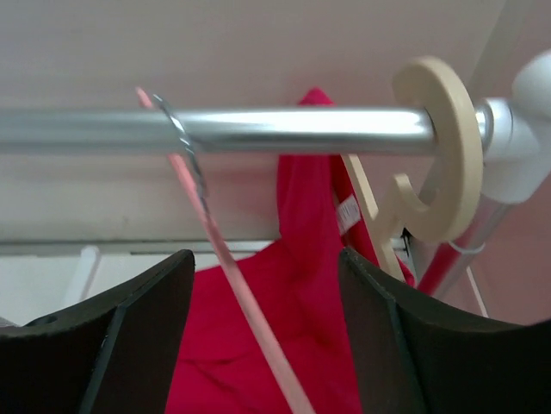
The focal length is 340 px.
Input: how far the spot at x=166, y=240 from the spot at x=283, y=171
A: 7.6 in
B: 43.6 in
C: 24.4 in
D: 13.6 in
Output: D: 13.6 in
Input: How much distance separates the camera from the spot at x=120, y=396?
A: 4.5 in
B: 3.1 in
C: 2.2 in
Output: B: 3.1 in
Input: Range to the spot at x=166, y=240?
A: 27.2 in
B: 38.4 in
Output: A: 27.2 in
Input: what is distance of the spot at x=146, y=348 to the camera
A: 2.4 in
B: 3.7 in
C: 1.6 in
D: 1.0 in
Output: B: 3.7 in
Input: The spot at x=374, y=152 or the spot at x=101, y=97: which one is nearer the camera?
A: the spot at x=101, y=97
B: the spot at x=374, y=152
Output: B: the spot at x=374, y=152
